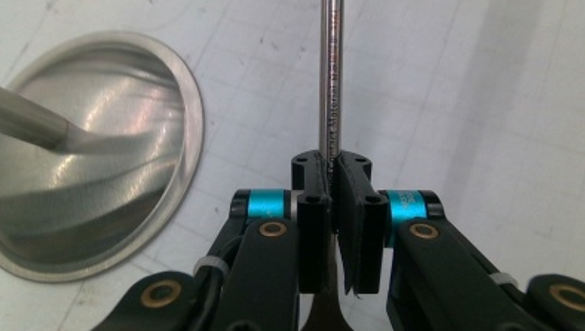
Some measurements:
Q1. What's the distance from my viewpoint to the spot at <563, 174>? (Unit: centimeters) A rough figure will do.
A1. Around 14 centimeters.

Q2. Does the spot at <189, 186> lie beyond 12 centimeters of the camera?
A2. Yes.

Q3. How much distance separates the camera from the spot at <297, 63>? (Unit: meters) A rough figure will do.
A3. It's 0.17 meters away.

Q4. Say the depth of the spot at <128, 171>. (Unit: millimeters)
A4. It's roughly 172 millimeters from the lens.

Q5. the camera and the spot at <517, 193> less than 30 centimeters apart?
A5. Yes.

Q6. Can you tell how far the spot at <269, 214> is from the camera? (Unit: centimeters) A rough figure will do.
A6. Close to 8 centimeters.

